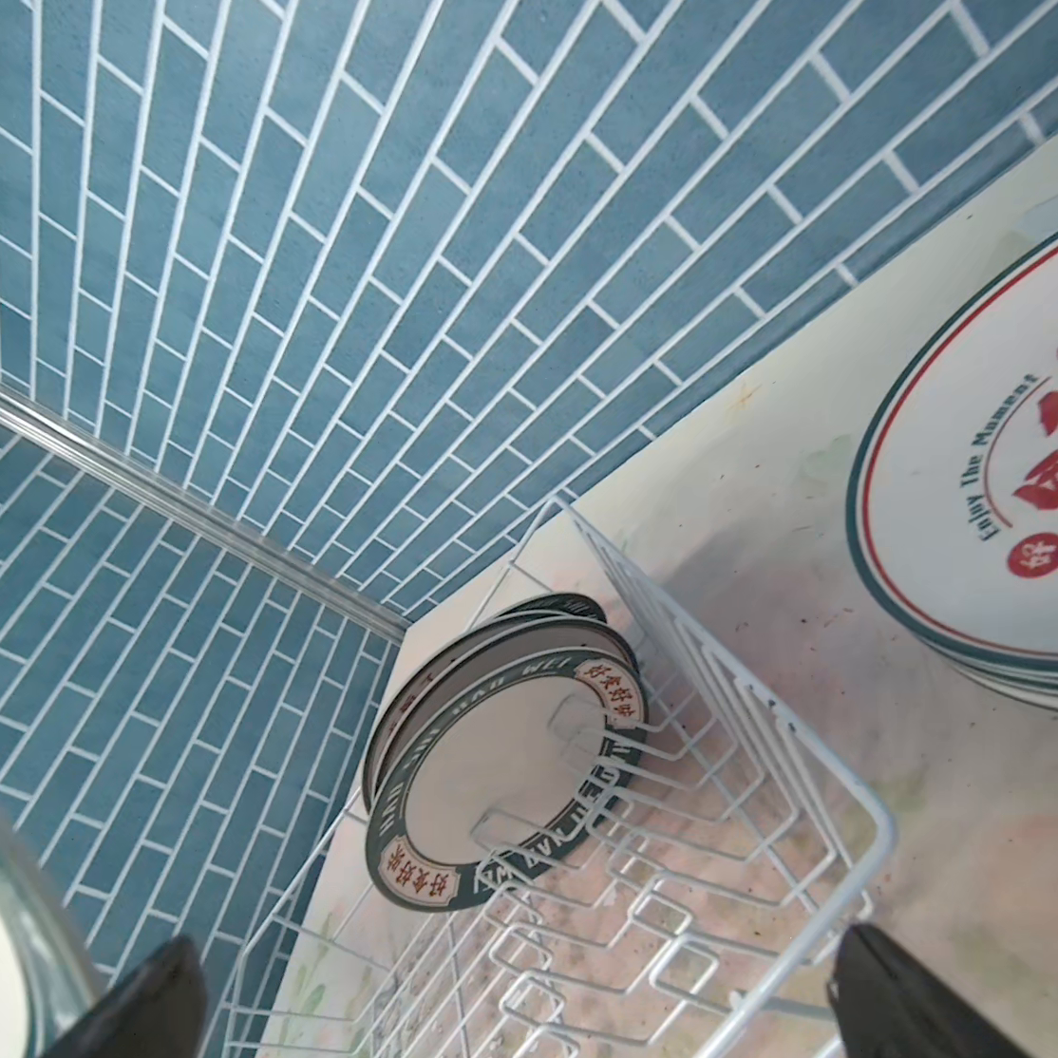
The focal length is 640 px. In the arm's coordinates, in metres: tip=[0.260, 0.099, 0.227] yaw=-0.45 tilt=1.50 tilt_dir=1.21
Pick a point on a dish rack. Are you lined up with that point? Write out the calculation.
Dish rack: pixel (613, 1003)
Where the gripper would land if it went straight down: below the picture
Offset right in the picture ~ -0.181 m
Offset up in the picture ~ 0.130 m
Picture right, in the arm's axes = (cos(yaw), sin(yaw)) = (cos(-0.45), sin(-0.45)) = (0.900, -0.435)
Picture up, in the arm's axes = (-sin(yaw), cos(yaw)) = (0.435, 0.900)
Move = offset right * picture right + offset up * picture up = -0.181 * (0.900, -0.435) + 0.130 * (0.435, 0.900) = (-0.106, 0.196) m
Goal = tip + move = (0.260, 0.099) + (-0.106, 0.196) = (0.154, 0.295) m
Length of the move = sqrt((-0.106)**2 + 0.196**2) = 0.223 m
Lined up (within 0.02 m)? 0.223 >= 0.02, so no
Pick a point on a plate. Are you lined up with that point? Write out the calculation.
Plate: pixel (499, 781)
Where the gripper would land if it went straight down: below the picture
Offset right in the picture ~ -0.153 m
Offset up in the picture ~ 0.206 m
Picture right, in the arm's axes = (cos(yaw), sin(yaw)) = (cos(-0.45), sin(-0.45)) = (0.900, -0.435)
Picture up, in the arm's axes = (-sin(yaw), cos(yaw)) = (0.435, 0.900)
Move = offset right * picture right + offset up * picture up = -0.153 * (0.900, -0.435) + 0.206 * (0.435, 0.900) = (-0.048, 0.252) m
Goal = tip + move = (0.260, 0.099) + (-0.048, 0.252) = (0.212, 0.351) m
Length of the move = sqrt((-0.048)**2 + 0.252**2) = 0.257 m
Lined up (within 0.02 m)? 0.257 >= 0.02, so no
